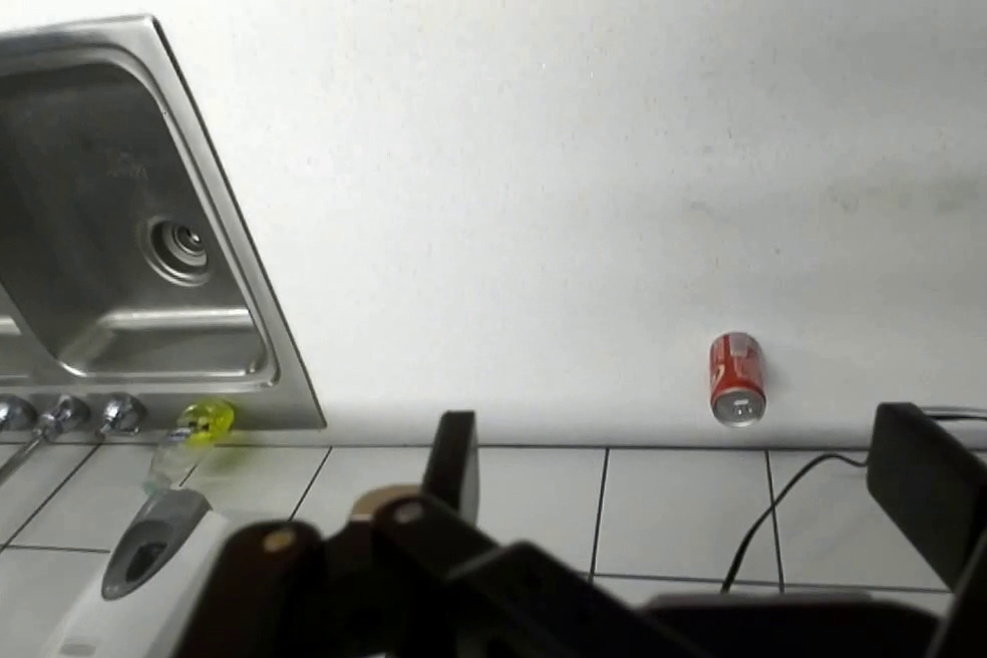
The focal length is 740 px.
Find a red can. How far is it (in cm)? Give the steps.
Position in the image: (737, 377)
Opposite edges: (738, 332), (738, 426)
Span in the image = 426 - 332 = 94 px
Real span ≈ 10.6 cm
Distance from the camera = focal length · real span / span in the image = 740 · 10.6 / 94 = 83.4 cm
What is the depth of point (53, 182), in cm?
91.3
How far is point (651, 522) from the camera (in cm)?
82.7
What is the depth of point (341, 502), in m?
0.929
